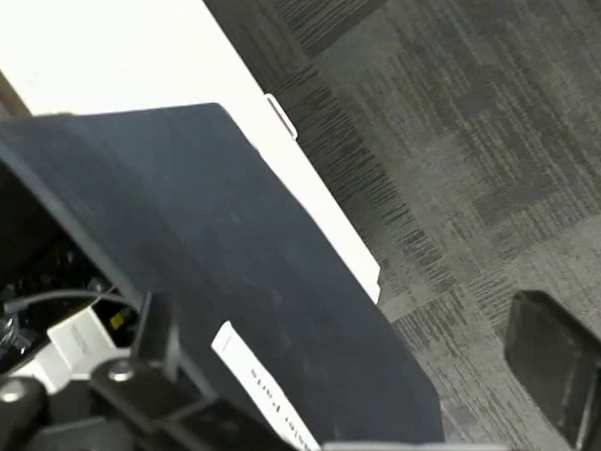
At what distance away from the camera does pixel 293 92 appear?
1.442 meters

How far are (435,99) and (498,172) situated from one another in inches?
8.30

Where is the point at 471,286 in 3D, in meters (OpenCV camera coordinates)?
(0.393, 0.143, 1.485)

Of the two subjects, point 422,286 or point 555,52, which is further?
point 422,286

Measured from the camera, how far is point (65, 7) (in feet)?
2.432

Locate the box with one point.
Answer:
(226, 223)

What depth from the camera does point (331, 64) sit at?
4.642ft

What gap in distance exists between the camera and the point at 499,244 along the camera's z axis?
4.755 feet

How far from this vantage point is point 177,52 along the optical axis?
1007 mm

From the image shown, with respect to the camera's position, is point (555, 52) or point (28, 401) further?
point (555, 52)

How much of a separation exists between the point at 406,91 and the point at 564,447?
3.042 ft

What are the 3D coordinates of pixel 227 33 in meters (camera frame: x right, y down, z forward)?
(-0.171, -0.444, 1.437)

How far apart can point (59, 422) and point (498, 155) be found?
54.86 inches

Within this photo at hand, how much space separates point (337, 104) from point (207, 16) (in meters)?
0.350

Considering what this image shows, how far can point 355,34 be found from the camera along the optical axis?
1390 mm

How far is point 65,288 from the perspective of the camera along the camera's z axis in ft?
1.678

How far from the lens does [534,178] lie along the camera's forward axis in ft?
4.601

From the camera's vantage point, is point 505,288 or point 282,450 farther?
point 505,288
